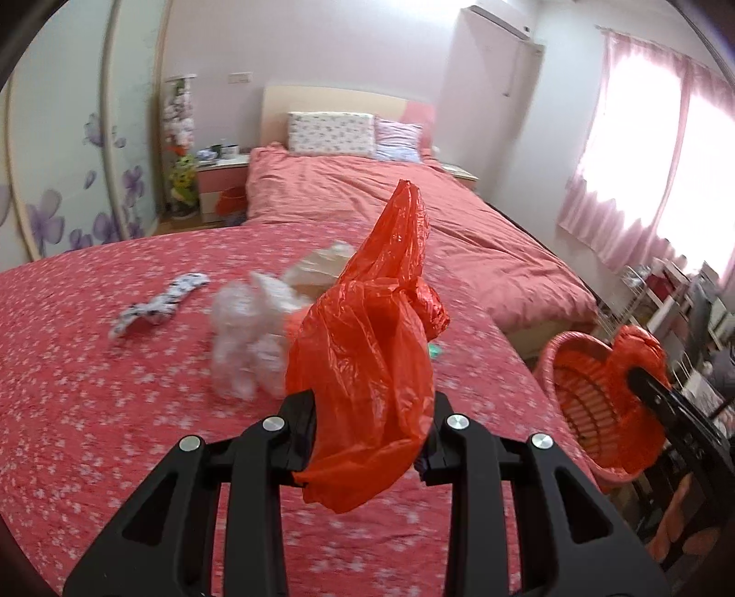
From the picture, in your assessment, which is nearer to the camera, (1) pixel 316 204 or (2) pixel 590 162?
(1) pixel 316 204

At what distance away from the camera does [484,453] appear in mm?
62

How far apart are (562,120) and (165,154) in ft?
11.856

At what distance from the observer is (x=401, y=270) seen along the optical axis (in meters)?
0.111

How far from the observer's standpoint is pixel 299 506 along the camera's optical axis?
166 mm

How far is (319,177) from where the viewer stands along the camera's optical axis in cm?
152.3

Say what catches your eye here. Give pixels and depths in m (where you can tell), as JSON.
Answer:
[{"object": "crumpled red plastic bag", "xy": [367, 331], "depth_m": 0.093}, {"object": "patterned scrap", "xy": [155, 302], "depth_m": 0.261}, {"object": "floral red bedspread", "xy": [92, 391]}]

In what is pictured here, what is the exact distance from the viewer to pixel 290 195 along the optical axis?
1.249 meters

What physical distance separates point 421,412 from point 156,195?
100.45 inches

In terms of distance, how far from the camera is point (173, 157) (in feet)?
5.278

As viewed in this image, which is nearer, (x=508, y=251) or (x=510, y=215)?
(x=508, y=251)

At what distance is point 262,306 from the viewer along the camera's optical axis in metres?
0.252

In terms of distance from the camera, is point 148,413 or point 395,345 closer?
point 395,345

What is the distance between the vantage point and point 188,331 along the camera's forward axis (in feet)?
0.885

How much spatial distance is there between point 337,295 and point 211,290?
292 millimetres

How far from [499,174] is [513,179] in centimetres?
23.2

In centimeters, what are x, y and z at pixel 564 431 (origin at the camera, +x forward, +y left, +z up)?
(24.1, -22.7, -15.2)

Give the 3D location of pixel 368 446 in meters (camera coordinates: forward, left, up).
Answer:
(0.073, -0.001, -0.041)
